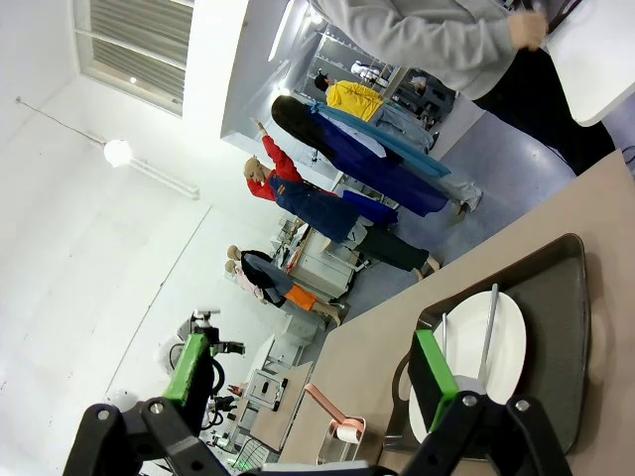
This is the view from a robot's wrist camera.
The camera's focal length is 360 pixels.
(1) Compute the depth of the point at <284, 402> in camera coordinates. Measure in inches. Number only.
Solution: 88.7
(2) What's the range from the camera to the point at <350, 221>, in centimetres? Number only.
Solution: 266.9
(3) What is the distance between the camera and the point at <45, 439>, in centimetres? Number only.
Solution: 303.0
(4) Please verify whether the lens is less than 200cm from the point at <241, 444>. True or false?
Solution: False.
